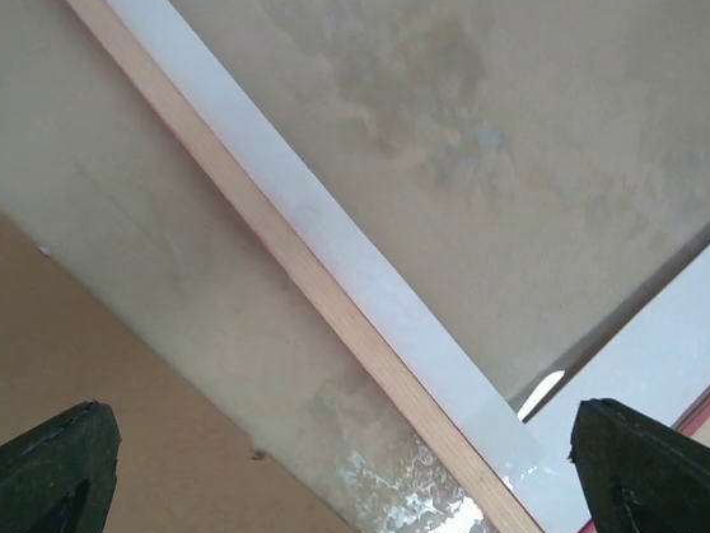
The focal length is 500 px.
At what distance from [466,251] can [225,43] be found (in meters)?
0.159

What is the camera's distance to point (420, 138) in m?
0.251

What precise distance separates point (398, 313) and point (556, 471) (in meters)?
0.105

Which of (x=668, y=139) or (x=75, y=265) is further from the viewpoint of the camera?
(x=668, y=139)

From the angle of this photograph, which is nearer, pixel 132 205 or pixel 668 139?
pixel 132 205

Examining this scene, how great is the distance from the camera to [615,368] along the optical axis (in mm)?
245

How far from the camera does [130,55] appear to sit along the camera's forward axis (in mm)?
224

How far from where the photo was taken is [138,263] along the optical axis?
0.756 ft

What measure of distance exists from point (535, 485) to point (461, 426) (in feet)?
0.149

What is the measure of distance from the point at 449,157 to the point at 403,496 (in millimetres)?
165

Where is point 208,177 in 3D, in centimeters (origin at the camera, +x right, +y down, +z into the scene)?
(-7.1, -4.3, 23.8)

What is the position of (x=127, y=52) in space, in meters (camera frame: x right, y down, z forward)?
(-0.106, -0.100, 0.224)

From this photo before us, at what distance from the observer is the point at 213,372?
22.9 centimetres

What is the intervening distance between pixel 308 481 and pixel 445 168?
0.537 ft

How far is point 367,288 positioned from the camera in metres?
0.232

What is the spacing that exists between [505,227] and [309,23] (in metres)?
0.144

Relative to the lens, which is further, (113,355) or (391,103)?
(391,103)

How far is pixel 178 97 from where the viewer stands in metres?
0.224

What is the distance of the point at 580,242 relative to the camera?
254 mm

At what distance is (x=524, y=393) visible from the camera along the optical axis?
0.243 meters

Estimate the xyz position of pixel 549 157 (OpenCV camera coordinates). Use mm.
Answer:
(99, -56, 257)
